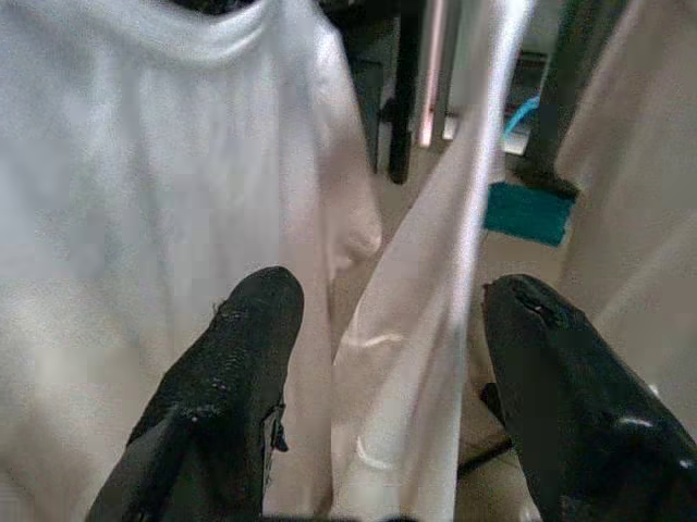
The distance from the camera to pixel (168,71) is 19.5 cm.
The distance from the camera to pixel (554,330) is 7.5 cm.
The distance from the camera to pixel (211,389) is 6.2 cm.
The distance from the camera to pixel (156,211) is 21.3 cm.
